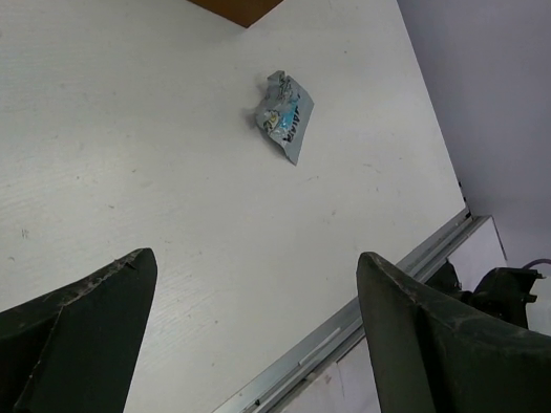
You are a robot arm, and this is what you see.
Looking at this photo, would you say pixel column 50, row 379 is nearer to the camera than the packet @ column 285, row 115? Return a boolean.
True
Please tell me the depth of pixel column 528, row 332 as seen from the camera. Roughly is fine. Say it as you would aloud.
Three inches
What depth would a depth sensor at the camera report for pixel column 236, row 117? Roughly is fine. Say it as you would aloud.
Seventeen inches
Is pixel column 198, row 344 more distant from the camera than 6.8 inches? Return a boolean.
True
does pixel column 310, row 194 sit further than 10 inches away from the lens
Return a boolean.
True
pixel column 508, row 142 further than 50 inches from cam
Return a boolean.
False
Estimate, in the real 3D scene, the distance from pixel column 528, row 332 to the packet @ column 285, row 115. Roughly is fine. Say it as you would aloud.
Sixteen inches
Pixel column 176, row 63 — depth? Roughly is fine. Say it as you would aloud.
Sixteen inches
